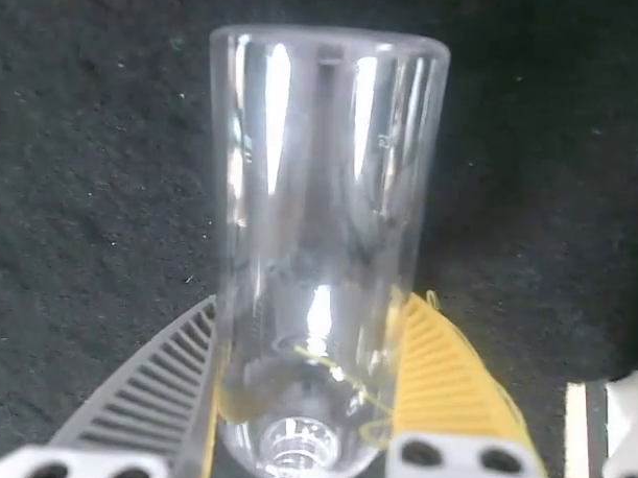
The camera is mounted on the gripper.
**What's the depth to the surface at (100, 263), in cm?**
Approximately 18.5 centimeters

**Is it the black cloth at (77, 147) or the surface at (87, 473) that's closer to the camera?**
The surface at (87, 473)

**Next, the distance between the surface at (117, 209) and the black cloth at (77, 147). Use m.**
Approximately 0.025 meters

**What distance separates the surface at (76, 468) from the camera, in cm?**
Approximately 7.9 centimeters

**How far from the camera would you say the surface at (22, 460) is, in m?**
Approximately 0.079 meters

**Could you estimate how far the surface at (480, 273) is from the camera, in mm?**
Approximately 144 millimeters

